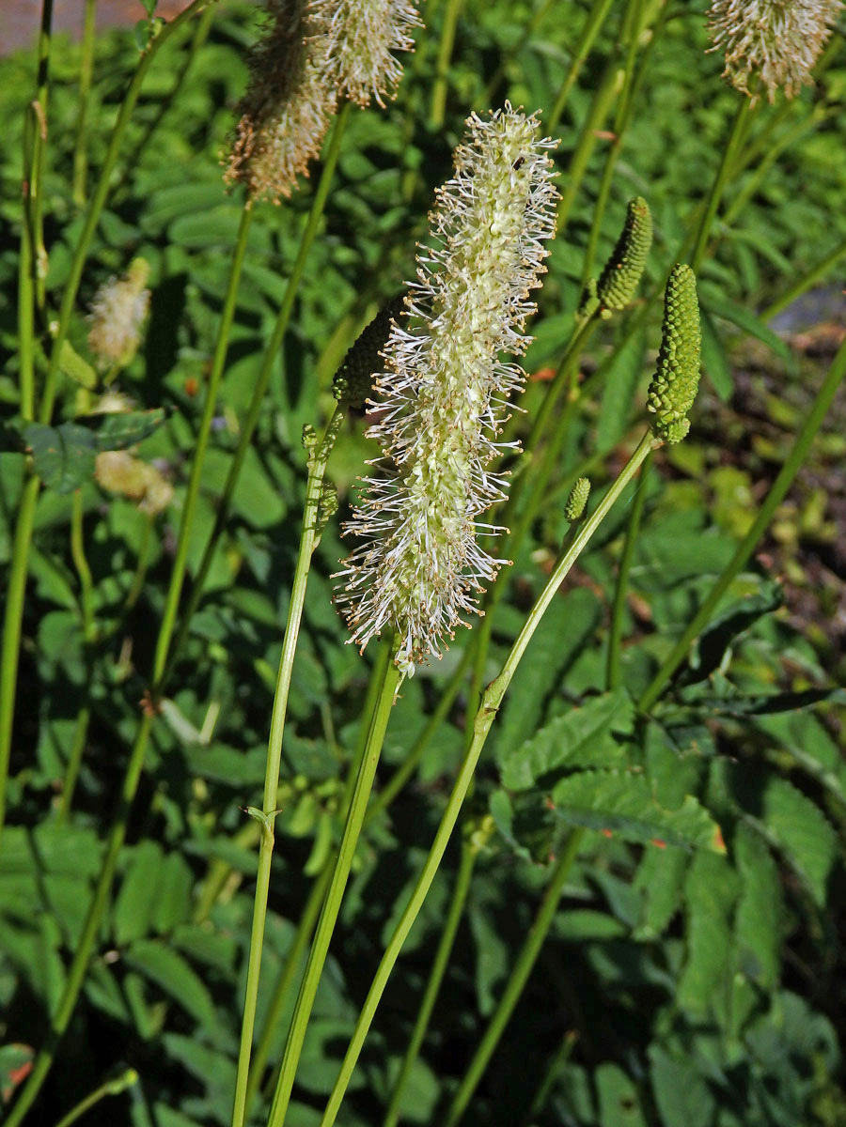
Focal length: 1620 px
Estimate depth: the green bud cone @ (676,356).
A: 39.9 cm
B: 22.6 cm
B
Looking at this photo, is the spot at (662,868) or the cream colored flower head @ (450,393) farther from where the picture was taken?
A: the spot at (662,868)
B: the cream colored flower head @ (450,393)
A
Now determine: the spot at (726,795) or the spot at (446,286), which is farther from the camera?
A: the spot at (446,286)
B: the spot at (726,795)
B
